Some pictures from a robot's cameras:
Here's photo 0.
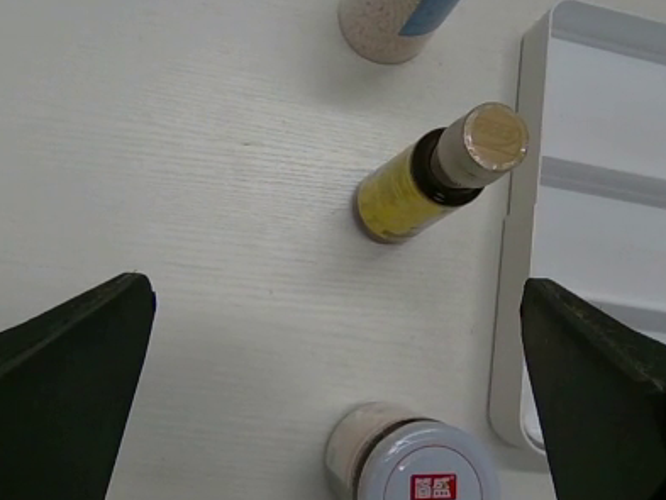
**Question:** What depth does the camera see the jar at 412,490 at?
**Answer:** Approx. 11.1 inches

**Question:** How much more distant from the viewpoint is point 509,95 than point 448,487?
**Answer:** Approx. 5.3 inches

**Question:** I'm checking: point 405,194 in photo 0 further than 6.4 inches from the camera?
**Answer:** Yes

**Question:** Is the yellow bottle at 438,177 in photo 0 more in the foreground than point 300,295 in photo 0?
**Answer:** Yes

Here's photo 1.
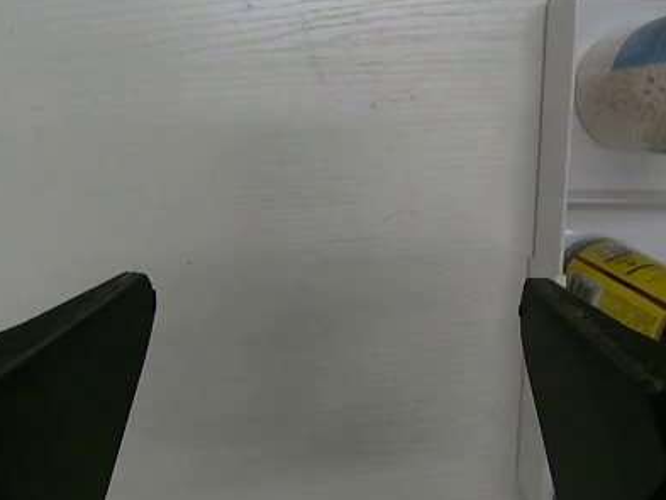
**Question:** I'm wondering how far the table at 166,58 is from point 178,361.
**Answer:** Approx. 5.8 inches

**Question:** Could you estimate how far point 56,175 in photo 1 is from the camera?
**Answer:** Approx. 12.4 inches

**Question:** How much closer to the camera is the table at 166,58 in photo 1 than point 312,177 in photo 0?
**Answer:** 3.2 inches

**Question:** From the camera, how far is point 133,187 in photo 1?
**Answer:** Approx. 12.5 inches

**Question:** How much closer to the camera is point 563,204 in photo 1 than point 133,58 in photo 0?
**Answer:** 3.3 inches

